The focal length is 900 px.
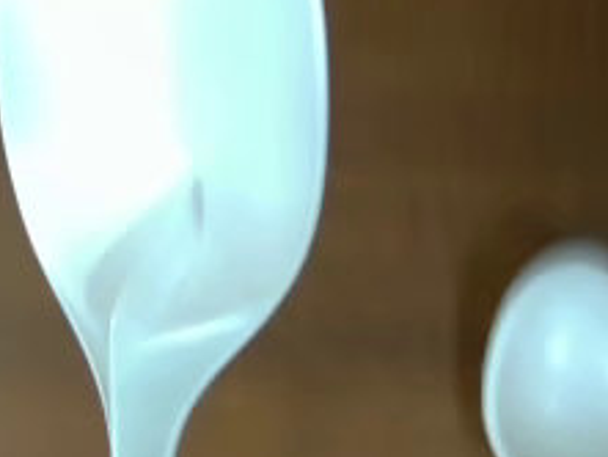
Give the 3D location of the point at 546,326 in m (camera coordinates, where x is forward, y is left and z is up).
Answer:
(0.189, -0.047, -0.020)

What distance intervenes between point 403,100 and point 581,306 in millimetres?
55

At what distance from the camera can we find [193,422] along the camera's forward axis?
7.62 inches

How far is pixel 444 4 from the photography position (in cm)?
19.9

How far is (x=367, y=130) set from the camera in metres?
0.197

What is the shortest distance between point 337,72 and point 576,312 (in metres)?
0.069

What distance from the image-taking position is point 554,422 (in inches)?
7.48

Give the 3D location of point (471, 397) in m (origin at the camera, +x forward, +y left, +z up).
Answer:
(0.198, -0.034, -0.036)

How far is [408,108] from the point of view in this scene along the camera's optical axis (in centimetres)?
19.8

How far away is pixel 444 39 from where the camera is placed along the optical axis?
19.9 centimetres

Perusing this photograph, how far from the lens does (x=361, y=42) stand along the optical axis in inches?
7.77

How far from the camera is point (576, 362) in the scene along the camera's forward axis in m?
0.189

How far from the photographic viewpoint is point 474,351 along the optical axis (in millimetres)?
198

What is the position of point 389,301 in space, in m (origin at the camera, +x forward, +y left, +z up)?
(0.197, -0.017, -0.016)
